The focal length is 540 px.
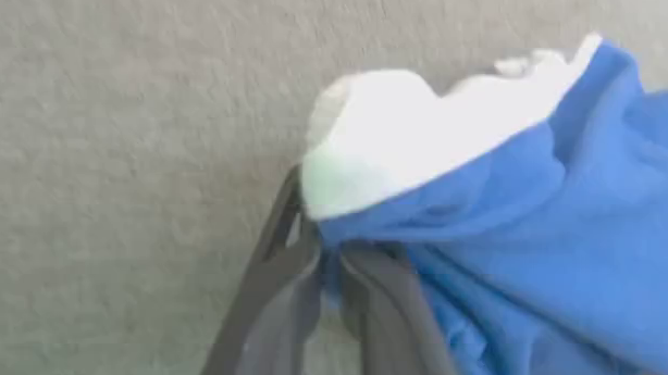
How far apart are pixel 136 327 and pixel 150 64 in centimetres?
7.3

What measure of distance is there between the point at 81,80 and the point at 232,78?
45mm

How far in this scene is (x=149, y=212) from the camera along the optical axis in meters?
0.140

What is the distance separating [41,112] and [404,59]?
131 mm

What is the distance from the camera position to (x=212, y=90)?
159 millimetres

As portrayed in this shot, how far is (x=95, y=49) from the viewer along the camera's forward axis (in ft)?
0.471

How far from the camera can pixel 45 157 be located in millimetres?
130

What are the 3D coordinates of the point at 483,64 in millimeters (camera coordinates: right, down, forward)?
(65, -54, 231)

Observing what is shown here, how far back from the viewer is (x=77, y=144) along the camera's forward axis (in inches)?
5.30

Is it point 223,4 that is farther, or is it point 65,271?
point 223,4

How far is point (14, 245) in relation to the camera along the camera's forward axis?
122 millimetres

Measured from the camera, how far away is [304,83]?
178 mm

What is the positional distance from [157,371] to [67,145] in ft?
0.202

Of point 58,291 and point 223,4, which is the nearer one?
point 58,291

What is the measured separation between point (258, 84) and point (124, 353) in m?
0.088

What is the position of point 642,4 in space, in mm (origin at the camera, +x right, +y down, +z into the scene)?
(200, -119, 340)

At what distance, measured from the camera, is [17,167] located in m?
0.126

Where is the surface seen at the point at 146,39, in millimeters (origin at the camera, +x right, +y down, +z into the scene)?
(-56, -44, 152)

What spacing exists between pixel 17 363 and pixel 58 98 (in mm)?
65

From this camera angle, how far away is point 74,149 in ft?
0.439
